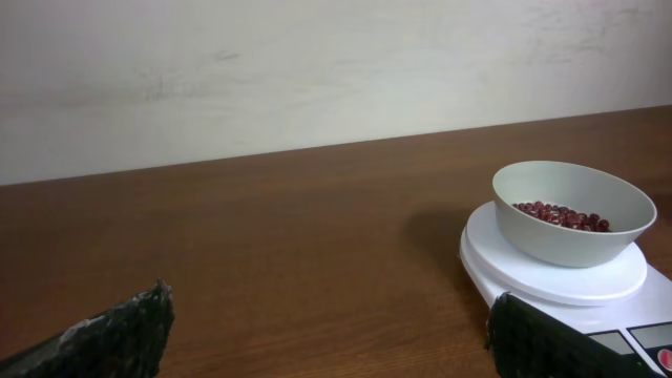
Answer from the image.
To line the gripper up with the bowl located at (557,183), it needs to move 225mm to the right.
To line the gripper up with the scale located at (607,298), it needs to move 208mm to the right.
The approach-axis offset between the TCP and the bowl is 242mm.
